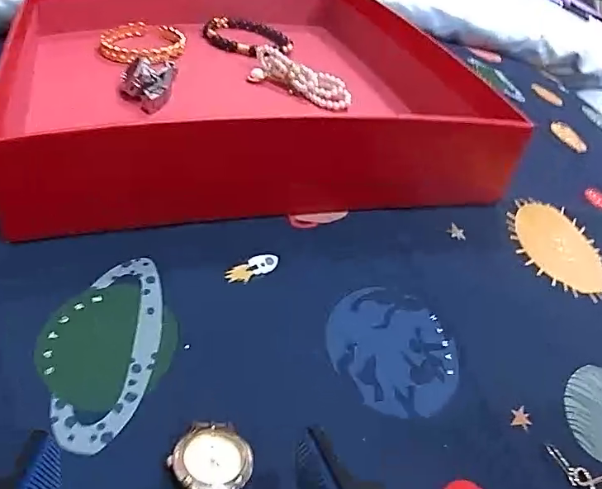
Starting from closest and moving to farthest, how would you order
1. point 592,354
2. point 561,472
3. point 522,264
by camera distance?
point 561,472 < point 592,354 < point 522,264

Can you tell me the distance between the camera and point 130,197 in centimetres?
18.0

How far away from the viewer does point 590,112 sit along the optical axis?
45.2 centimetres

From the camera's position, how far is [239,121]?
17.3 cm

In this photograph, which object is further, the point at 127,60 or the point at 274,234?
the point at 127,60

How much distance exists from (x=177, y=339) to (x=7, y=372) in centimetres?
5.7

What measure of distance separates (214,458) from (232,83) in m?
0.233

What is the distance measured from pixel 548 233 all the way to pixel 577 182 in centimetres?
8.9

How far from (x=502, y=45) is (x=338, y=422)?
47.0 centimetres

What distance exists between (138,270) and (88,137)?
0.170 feet

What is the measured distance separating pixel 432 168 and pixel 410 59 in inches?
4.83

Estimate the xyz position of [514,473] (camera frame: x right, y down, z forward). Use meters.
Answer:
(0.078, 0.074, 0.152)

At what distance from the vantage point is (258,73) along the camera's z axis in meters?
0.304

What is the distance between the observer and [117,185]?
17.5cm

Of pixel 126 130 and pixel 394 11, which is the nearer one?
pixel 126 130

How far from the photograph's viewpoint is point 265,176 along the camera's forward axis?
0.643ft

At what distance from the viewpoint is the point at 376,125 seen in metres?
0.195

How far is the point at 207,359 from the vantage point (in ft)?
0.520

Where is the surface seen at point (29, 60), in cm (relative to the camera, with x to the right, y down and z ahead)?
(-15.7, -11.8, 26.3)

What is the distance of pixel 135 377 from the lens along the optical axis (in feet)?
0.483

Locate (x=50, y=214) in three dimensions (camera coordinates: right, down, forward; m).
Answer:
(-0.092, -0.013, 0.172)

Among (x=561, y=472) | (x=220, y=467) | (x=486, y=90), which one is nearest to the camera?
(x=220, y=467)
